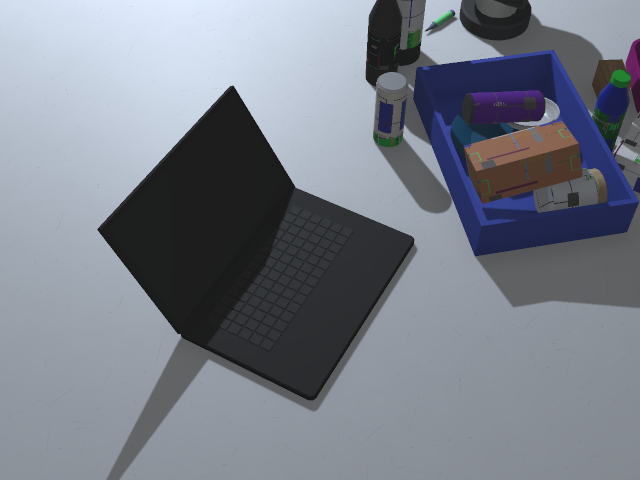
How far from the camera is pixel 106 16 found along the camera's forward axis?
187.3 centimetres

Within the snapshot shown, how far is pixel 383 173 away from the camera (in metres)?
1.602

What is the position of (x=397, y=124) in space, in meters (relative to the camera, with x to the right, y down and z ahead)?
(0.133, -0.199, 1.597)

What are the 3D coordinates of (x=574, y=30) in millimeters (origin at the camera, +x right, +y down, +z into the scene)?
(508, -419, 1854)

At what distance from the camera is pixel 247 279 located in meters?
1.439

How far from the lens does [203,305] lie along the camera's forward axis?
4.620 ft

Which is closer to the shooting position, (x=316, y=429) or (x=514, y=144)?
(x=316, y=429)

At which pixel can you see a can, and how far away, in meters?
(390, 109), 1.567 meters

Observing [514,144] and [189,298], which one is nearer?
[189,298]

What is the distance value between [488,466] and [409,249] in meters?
0.380

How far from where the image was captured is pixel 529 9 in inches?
72.43

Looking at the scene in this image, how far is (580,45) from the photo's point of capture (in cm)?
182.5

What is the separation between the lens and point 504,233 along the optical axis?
1456 mm

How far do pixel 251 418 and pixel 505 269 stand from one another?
0.471 m

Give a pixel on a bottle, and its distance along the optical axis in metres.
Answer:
(612, 107), 1.544 metres

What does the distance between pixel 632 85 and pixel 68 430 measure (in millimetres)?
1174

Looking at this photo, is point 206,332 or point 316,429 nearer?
point 316,429

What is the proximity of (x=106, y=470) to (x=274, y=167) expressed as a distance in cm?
55.4

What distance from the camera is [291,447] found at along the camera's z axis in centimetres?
127.3
